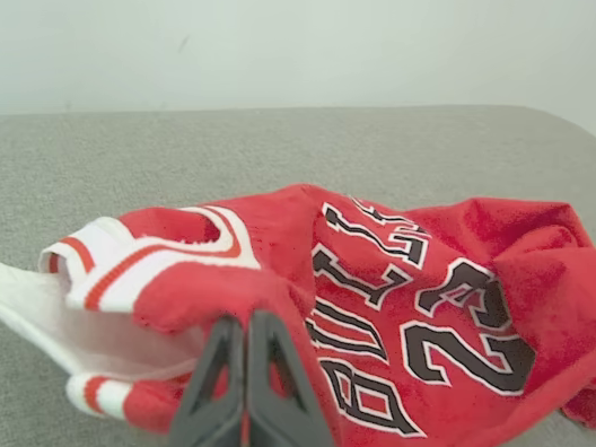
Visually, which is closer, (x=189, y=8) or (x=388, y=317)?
(x=388, y=317)

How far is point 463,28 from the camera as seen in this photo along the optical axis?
2.524 feet

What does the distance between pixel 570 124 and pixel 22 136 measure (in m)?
0.635

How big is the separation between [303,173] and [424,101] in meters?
0.448

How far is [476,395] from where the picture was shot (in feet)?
0.907

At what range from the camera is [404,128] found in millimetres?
553

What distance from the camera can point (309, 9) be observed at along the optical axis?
2.105 ft

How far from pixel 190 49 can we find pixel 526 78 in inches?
21.18

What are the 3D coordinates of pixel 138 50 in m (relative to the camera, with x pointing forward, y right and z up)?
(0.569, -0.165, 0.177)

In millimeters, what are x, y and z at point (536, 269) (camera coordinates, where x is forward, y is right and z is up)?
(287, 117, -23)

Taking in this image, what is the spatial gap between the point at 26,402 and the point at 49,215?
0.124 metres

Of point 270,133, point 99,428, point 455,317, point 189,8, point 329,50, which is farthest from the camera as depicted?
point 329,50

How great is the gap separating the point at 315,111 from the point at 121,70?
0.208m

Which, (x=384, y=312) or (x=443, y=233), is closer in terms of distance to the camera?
(x=384, y=312)

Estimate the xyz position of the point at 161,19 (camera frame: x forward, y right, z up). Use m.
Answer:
(0.565, -0.138, 0.205)

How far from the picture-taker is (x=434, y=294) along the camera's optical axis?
0.983ft

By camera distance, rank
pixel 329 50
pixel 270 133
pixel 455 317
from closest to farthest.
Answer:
pixel 455 317 → pixel 270 133 → pixel 329 50

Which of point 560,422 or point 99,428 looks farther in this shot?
point 560,422

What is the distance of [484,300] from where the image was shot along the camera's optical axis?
31.5cm

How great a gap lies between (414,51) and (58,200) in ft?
1.844

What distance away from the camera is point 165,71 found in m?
0.596

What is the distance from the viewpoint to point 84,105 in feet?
1.871

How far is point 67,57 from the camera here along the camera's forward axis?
1.754ft
